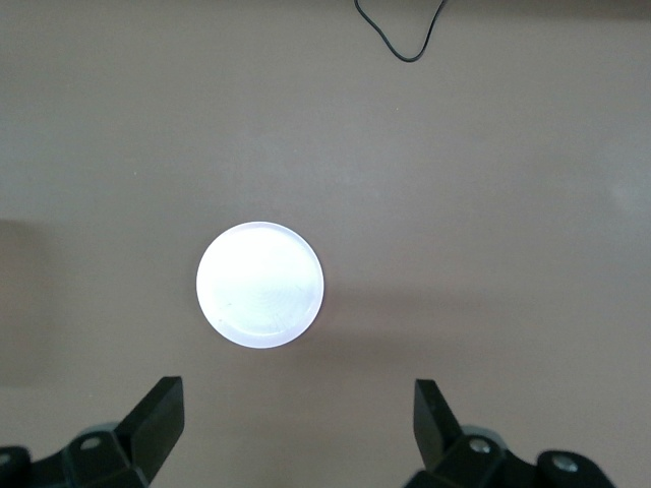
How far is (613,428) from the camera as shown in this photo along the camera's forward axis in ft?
1.893

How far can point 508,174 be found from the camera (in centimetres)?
56.6

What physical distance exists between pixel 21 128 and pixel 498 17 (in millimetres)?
717

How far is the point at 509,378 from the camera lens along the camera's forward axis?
0.579 meters

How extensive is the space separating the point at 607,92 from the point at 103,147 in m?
0.737

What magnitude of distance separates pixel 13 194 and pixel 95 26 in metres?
0.279

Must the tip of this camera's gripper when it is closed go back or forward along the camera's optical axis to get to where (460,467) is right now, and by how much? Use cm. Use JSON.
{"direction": "back", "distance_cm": 6.7}

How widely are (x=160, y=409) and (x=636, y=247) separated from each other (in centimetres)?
66.7

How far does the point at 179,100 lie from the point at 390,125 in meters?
0.310

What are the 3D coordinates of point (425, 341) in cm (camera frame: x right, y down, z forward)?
(14.4, 14.1, 58.1)

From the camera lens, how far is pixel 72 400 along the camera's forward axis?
0.603m

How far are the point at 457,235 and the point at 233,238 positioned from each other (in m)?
0.325

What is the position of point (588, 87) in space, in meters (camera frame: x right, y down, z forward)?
(0.371, -0.225, 0.556)

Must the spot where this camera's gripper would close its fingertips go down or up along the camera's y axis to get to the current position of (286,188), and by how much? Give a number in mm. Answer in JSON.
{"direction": "up", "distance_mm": 143}

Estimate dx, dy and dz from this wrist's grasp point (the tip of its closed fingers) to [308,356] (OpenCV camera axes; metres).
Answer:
(-0.018, 0.106, 0.424)

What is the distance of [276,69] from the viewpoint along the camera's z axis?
56.8cm

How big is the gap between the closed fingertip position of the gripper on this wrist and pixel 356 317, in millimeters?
424

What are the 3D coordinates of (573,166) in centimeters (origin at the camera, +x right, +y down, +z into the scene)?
(35.3, -11.4, 56.2)

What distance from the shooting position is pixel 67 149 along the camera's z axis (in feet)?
1.913

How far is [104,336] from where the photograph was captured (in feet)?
1.958

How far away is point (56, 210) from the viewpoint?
589mm

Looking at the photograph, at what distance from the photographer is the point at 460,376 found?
1.908ft
